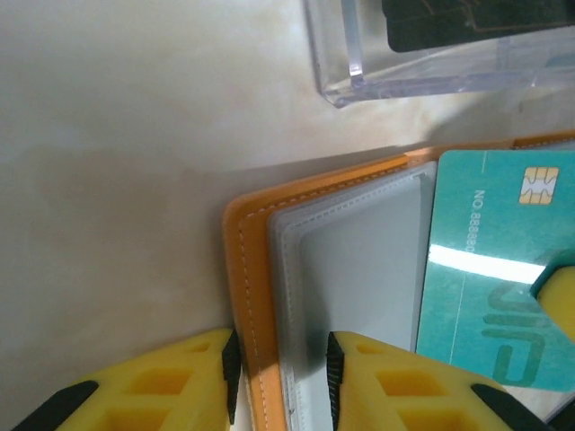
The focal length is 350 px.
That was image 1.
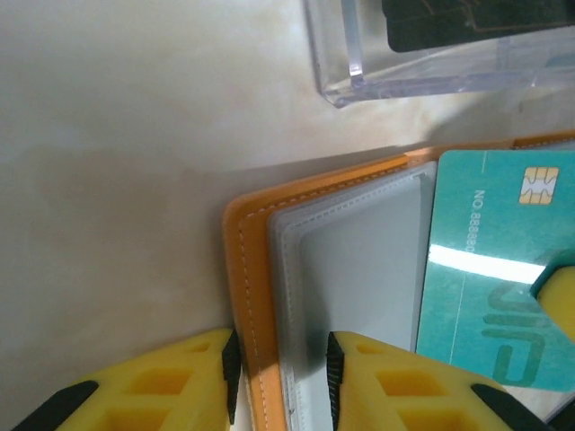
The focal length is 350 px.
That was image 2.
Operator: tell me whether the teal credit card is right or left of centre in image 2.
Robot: Right.
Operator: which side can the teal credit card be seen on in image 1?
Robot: Right.
